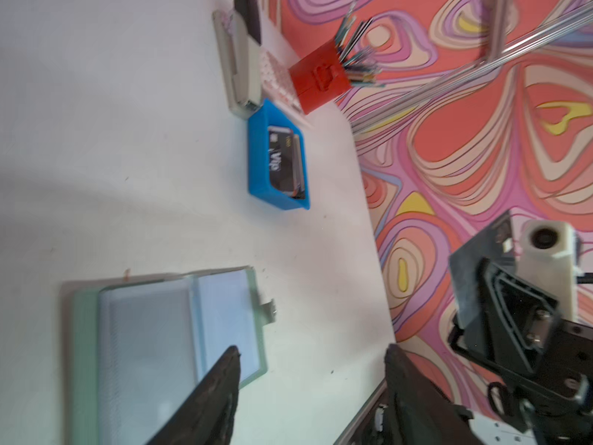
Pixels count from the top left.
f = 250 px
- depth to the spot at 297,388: 31 centimetres
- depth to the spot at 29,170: 16 centimetres
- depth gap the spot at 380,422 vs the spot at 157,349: 24 centimetres
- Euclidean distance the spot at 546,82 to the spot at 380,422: 88 centimetres
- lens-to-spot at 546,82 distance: 62 centimetres
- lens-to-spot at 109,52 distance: 22 centimetres
